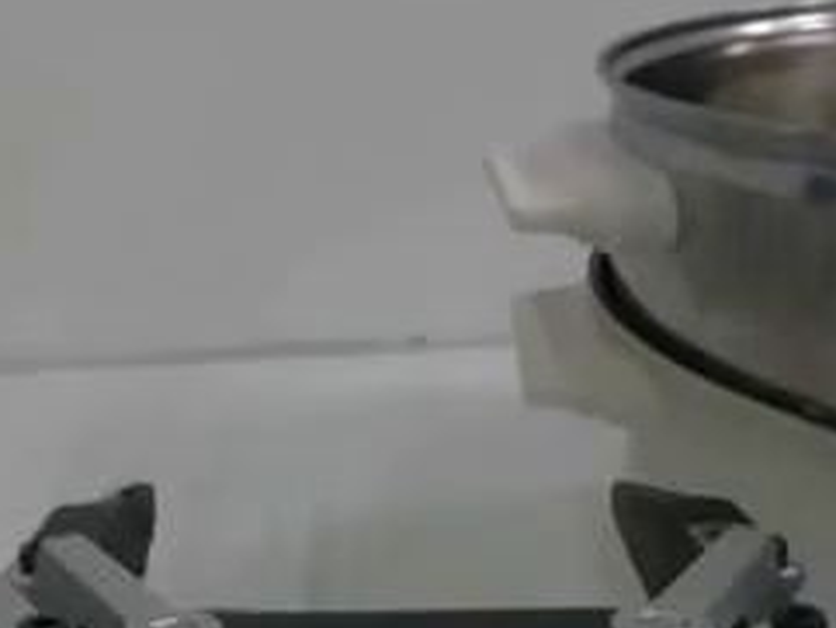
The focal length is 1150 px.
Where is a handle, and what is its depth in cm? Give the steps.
Location: (581, 192)
Edges: (494, 185), (667, 185)
Apparent size = 667 - 494 = 173 px
Actual size: about 5.0 cm
Distance from the camera = focal length * actual size / apparent size = 1150 * 5.0 / 173 = 33.2 cm
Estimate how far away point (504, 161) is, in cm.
35.7
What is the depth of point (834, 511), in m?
0.287
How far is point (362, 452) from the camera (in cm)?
58.9
